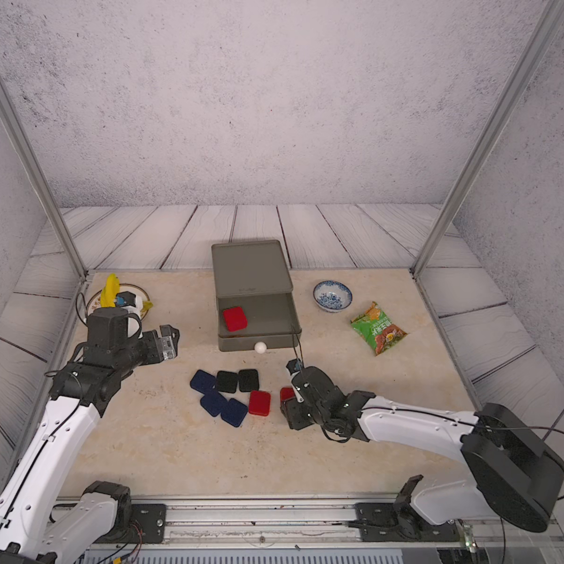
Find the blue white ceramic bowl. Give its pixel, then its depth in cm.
(333, 297), 113.8 cm
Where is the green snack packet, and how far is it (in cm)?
(374, 325), 101.2 cm
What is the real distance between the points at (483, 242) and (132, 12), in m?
1.011
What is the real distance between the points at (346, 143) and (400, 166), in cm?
17.6
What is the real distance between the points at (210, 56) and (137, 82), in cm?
18.1
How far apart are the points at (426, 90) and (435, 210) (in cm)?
37.4
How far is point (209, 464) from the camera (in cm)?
82.8
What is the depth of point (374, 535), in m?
0.728
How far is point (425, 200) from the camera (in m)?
1.070
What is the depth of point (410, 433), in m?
0.537
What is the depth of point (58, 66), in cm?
80.3
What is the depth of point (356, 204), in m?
1.088
